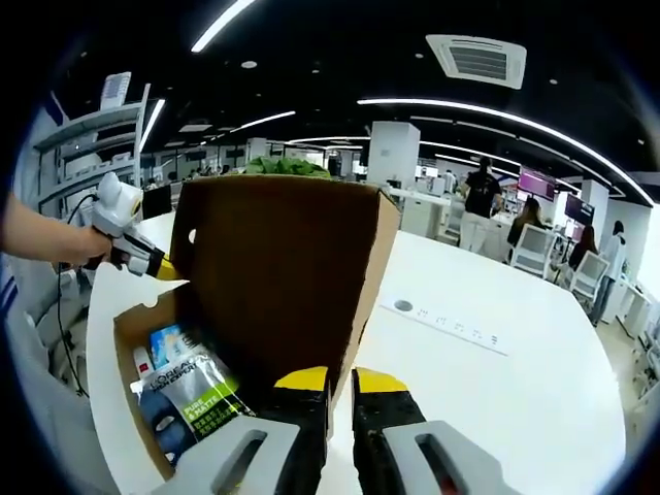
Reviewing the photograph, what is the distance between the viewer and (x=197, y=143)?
461.1 cm

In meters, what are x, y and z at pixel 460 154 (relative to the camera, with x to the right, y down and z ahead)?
(3.488, -3.200, 4.986)

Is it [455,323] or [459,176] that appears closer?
[455,323]

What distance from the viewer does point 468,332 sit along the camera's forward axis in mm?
365

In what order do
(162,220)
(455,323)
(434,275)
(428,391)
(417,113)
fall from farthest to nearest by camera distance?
(417,113) → (162,220) → (434,275) → (455,323) → (428,391)

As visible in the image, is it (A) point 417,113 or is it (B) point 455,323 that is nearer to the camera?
(B) point 455,323

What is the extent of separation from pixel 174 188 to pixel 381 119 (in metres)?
5.21

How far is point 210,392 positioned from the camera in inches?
6.18

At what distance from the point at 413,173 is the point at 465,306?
543.6 centimetres

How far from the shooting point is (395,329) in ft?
1.23

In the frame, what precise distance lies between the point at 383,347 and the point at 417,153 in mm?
5944

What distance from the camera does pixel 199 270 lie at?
0.887 feet

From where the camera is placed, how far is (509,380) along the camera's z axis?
0.800ft

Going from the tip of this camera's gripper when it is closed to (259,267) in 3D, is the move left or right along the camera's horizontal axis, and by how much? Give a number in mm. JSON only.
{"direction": "left", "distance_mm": 87}

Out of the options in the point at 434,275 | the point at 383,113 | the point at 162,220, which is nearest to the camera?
the point at 434,275

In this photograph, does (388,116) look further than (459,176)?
No

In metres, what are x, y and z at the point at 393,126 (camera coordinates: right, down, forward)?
(1.359, -3.488, 4.554)

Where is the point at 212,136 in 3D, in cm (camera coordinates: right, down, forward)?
(-372.0, -379.4, 480.9)

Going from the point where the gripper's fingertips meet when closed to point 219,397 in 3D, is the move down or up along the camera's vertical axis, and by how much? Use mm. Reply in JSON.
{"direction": "down", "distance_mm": 69}

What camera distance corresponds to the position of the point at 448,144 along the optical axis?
4.90 metres

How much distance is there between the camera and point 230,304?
0.751 ft

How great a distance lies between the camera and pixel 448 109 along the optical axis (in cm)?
329.7

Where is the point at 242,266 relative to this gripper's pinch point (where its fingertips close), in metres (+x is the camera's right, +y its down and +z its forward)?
(-0.112, -0.054, 0.084)

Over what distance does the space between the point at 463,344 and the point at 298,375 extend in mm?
359

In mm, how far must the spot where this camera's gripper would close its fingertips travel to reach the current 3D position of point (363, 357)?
204

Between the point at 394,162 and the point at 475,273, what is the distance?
16.515 feet

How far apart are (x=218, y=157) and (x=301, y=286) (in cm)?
685.7
